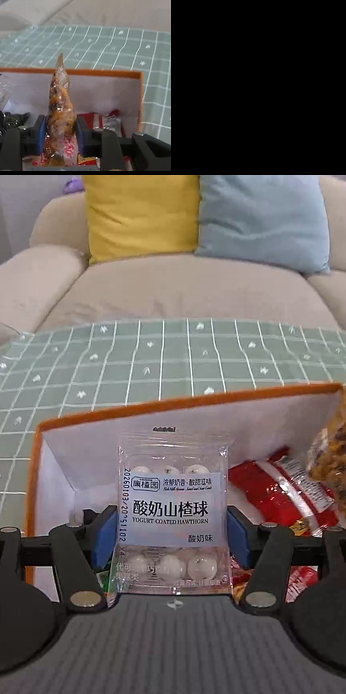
<question>Work out how far the mixed-snack bag near (x=59, y=105) is from point (x=125, y=114). Tell me briefly.</question>
<answer>I get 229mm.</answer>
<question>Point (x=155, y=131) and point (x=49, y=152): which of them is farther from the lens? Tell me briefly.</question>
<answer>point (x=155, y=131)</answer>
<question>Less than 78mm between the lens and the mixed-snack bag near (x=59, y=105)?</question>
<answer>No.</answer>
<question>What's the depth of point (x=162, y=80) in this frame? Tell me briefly.</question>
<answer>Roughly 403mm from the viewpoint.</answer>
